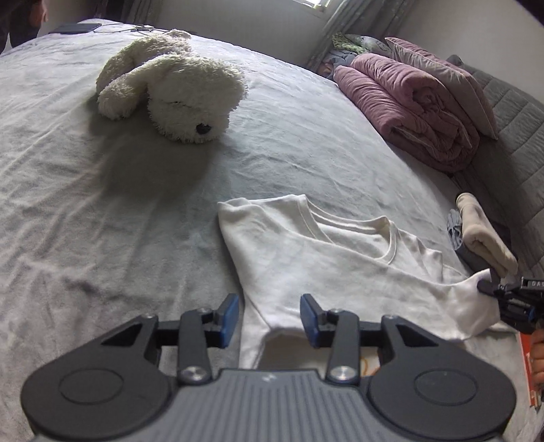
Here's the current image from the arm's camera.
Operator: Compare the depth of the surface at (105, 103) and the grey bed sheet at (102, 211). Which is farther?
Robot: the surface at (105, 103)
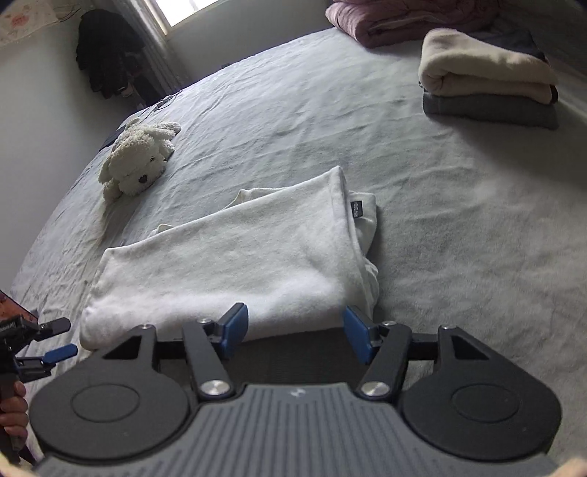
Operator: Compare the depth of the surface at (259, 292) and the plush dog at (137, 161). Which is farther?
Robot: the plush dog at (137, 161)
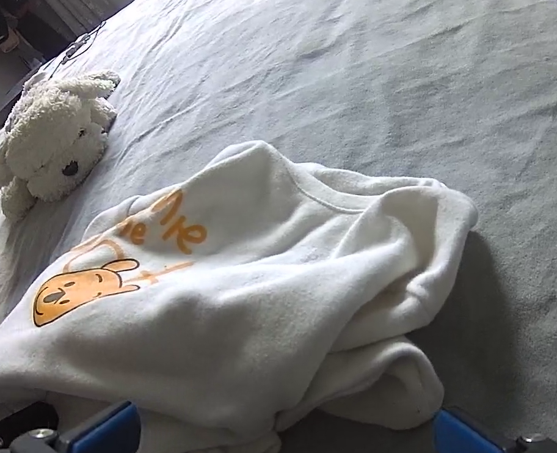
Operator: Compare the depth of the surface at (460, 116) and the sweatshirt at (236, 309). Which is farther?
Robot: the surface at (460, 116)
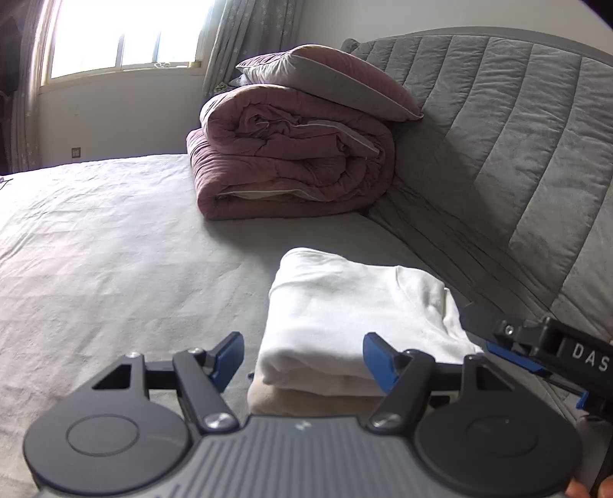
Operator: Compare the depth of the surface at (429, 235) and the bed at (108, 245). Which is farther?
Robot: the surface at (429, 235)
